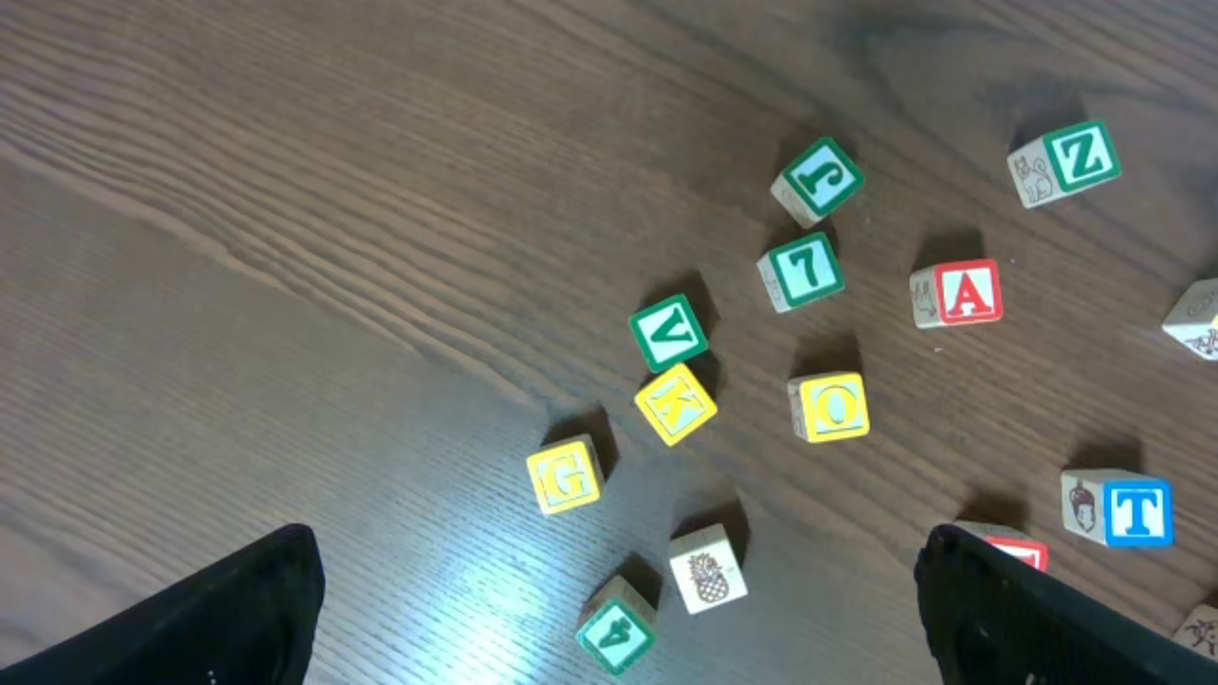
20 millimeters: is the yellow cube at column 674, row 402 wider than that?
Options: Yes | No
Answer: Yes
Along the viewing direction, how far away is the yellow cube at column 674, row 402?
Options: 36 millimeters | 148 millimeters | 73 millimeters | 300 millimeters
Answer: 300 millimeters
